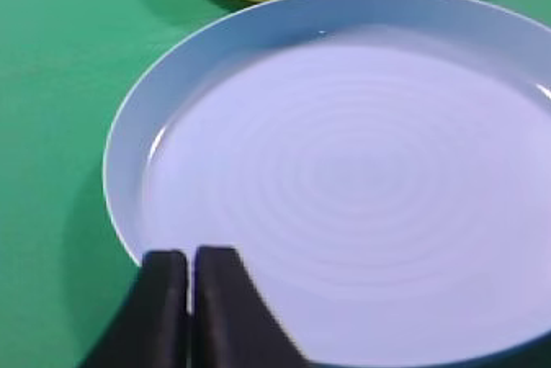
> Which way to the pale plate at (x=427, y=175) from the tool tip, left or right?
Right, that's it.
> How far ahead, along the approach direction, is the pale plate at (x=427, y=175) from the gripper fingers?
About 180 millimetres along the axis.
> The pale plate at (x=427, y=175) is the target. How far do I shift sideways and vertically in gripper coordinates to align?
It's 93 millimetres to the right and 68 millimetres down.
